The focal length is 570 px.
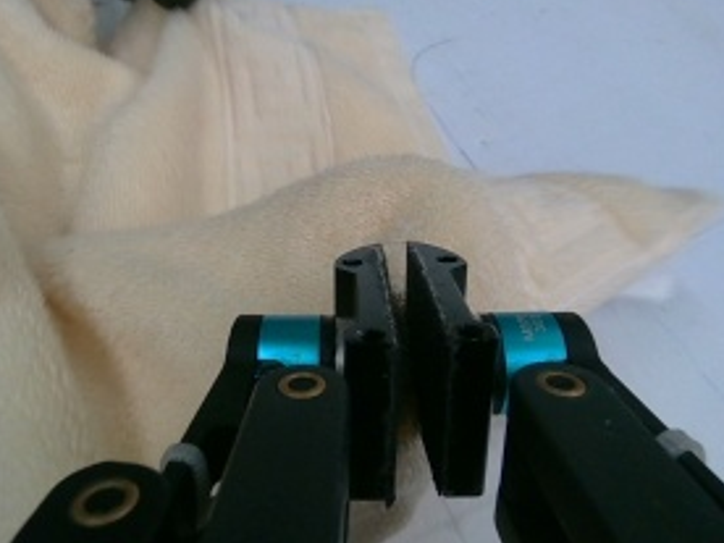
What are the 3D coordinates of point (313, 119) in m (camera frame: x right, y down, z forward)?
(-0.021, -0.066, 0.248)

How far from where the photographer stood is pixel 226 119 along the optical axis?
0.791 feet

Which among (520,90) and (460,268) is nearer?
(460,268)

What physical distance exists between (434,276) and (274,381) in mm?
36

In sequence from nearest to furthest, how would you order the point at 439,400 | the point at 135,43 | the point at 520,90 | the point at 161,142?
the point at 439,400 → the point at 161,142 → the point at 135,43 → the point at 520,90

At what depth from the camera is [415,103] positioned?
0.877 ft

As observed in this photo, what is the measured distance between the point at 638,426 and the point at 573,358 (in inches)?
0.72

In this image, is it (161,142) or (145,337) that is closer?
(145,337)

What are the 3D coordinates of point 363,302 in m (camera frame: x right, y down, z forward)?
(0.000, 0.005, 0.090)

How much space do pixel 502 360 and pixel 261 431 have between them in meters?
0.037

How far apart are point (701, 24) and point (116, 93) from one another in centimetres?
30.3

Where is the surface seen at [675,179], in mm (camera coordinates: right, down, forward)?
(137, -40, 255)

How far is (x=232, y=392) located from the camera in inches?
3.03

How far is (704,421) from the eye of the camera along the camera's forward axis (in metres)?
0.198

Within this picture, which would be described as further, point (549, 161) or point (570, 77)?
point (570, 77)

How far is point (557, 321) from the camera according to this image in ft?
0.283

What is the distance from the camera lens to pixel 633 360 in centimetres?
20.7

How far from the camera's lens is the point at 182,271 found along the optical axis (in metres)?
0.156

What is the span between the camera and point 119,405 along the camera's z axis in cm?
13.7

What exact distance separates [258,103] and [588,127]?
0.497 feet

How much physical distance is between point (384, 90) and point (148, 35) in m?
0.110

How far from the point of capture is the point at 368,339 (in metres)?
0.082

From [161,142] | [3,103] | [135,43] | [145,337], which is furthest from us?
[135,43]
